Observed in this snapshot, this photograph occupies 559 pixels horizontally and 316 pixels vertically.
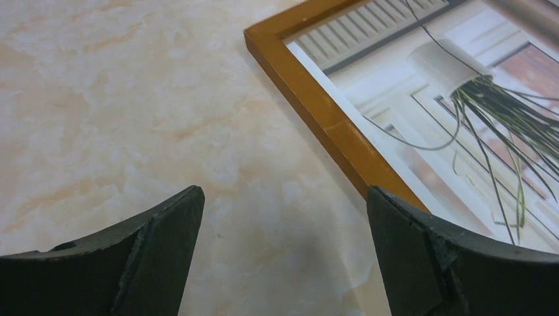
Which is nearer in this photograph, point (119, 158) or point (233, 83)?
point (119, 158)

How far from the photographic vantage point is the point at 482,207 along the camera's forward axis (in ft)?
0.55

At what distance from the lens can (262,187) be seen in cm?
19.1

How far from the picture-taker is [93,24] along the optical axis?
0.27 metres

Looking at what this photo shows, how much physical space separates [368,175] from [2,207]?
246mm

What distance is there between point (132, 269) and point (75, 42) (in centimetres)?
27.5

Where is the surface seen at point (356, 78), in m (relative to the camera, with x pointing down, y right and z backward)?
(-0.062, 0.056, -0.219)

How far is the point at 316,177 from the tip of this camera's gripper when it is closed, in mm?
49

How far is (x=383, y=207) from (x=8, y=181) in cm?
25.4

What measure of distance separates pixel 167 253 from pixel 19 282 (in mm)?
57

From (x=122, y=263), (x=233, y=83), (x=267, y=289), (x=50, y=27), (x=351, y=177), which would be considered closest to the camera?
(x=122, y=263)

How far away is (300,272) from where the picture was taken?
0.548 feet

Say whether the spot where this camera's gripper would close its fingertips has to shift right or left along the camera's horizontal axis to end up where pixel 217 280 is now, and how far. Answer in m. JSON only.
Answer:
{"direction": "left", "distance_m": 0.040}

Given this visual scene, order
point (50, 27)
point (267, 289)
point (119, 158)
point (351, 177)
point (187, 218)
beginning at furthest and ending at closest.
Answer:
point (50, 27)
point (119, 158)
point (351, 177)
point (267, 289)
point (187, 218)

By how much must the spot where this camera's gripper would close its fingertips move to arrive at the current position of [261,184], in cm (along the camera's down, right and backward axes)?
(-0.1, -1.5, -4.3)

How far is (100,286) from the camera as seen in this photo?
0.07m

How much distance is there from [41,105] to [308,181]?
0.747 ft

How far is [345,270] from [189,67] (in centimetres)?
19.9

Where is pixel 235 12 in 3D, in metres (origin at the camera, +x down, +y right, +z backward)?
(-0.138, -0.047, -0.269)

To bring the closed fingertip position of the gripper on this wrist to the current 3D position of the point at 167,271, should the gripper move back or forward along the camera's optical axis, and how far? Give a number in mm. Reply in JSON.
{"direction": "back", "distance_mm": 44}

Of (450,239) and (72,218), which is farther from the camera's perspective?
(72,218)

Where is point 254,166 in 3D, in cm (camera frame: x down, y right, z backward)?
(0.6, -2.0, -19.8)

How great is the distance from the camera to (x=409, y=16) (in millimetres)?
241

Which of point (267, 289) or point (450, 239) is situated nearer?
point (450, 239)

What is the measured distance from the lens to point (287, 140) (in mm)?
206

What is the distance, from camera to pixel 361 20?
0.24 m

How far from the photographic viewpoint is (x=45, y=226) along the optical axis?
0.19m
